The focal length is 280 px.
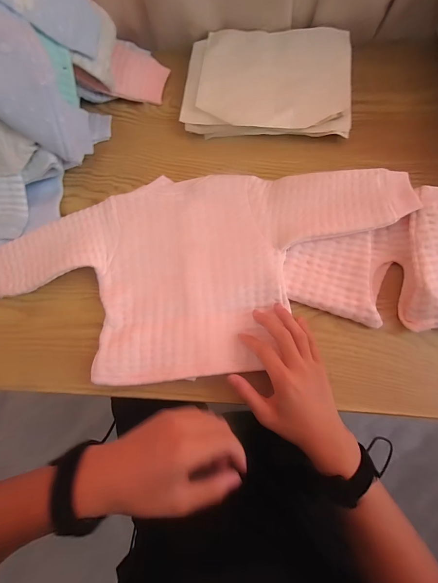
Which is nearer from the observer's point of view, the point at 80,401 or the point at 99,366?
the point at 99,366

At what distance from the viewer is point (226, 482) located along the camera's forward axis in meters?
0.264

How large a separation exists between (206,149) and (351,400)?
43.0 centimetres

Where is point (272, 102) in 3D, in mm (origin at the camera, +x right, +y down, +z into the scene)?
(84, -298, 430)

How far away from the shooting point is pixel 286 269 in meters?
0.380

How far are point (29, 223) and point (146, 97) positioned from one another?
0.291 m

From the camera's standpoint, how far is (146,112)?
47.5 centimetres

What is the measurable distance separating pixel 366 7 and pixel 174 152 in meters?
0.376

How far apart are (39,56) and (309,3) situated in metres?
0.406

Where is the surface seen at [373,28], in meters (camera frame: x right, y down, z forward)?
(0.258, -0.440, 0.457)

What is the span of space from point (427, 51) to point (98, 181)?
0.570 m

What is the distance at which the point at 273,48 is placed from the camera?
0.446 meters

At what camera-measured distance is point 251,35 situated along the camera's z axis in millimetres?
456

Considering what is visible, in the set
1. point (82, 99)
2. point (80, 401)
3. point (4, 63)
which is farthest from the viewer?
point (80, 401)

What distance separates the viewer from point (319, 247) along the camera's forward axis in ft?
1.256

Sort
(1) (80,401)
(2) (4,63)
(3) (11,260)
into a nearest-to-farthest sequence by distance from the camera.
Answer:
1. (2) (4,63)
2. (3) (11,260)
3. (1) (80,401)

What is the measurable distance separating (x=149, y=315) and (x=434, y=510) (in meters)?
1.277

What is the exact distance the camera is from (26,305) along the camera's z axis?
40.8 centimetres

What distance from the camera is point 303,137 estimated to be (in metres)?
0.429

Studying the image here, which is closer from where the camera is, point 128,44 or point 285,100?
point 285,100

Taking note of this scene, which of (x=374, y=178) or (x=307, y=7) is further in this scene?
(x=307, y=7)

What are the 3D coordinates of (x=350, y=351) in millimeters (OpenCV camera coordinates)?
(175, 79, 372)

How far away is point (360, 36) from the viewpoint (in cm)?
46.8
